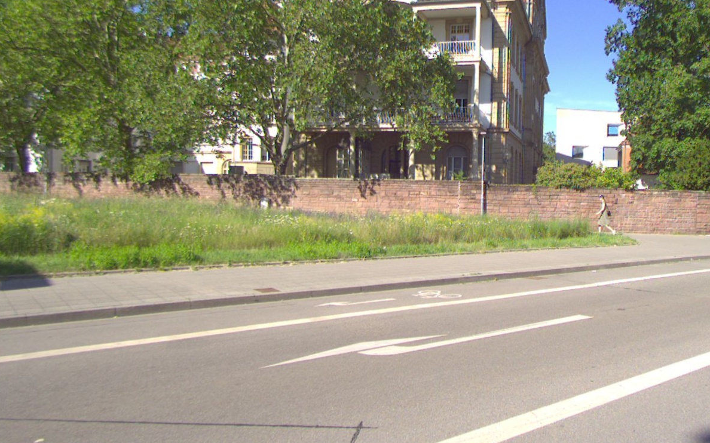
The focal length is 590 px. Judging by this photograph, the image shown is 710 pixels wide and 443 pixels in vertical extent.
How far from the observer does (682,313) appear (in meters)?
8.19

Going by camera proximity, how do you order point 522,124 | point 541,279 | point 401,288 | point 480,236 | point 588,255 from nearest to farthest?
point 401,288
point 541,279
point 588,255
point 480,236
point 522,124

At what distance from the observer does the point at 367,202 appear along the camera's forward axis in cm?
3126

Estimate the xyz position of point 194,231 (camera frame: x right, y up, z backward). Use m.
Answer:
(-3.64, -0.22, -14.18)

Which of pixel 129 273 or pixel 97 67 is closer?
pixel 129 273

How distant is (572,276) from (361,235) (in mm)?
6306

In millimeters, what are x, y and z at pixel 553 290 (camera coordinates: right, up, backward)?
(3654, -1227, -10570)

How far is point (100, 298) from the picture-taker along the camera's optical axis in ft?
29.3

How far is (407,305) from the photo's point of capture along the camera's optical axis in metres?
9.09

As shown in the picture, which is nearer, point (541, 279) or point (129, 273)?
point (129, 273)

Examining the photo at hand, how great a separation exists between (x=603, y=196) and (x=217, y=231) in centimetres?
1861

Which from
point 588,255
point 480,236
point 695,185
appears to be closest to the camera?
point 588,255

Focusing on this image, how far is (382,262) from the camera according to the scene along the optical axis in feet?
44.6

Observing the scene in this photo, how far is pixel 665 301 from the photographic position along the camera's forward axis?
30.4 ft

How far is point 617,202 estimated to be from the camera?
95.3ft

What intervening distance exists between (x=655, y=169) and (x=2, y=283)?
216ft

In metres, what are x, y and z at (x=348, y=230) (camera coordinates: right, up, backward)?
(-0.13, -0.24, -16.09)

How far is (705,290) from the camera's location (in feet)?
34.5

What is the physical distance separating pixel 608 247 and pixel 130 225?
14.2 meters

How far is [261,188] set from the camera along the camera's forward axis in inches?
1327

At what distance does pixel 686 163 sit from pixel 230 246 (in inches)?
1072

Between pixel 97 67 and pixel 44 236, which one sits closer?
pixel 44 236

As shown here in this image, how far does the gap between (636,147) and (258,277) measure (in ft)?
184
